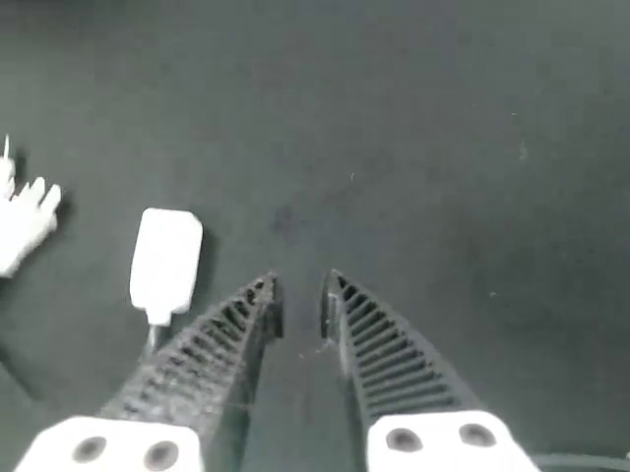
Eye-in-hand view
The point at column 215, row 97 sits 11.1 in from the camera.
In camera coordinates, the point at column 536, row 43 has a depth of 10.8 in.
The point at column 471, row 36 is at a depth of 11.0 in.
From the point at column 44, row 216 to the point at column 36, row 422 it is 4.4 in.
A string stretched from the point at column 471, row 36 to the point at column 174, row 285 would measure 9.1 in.
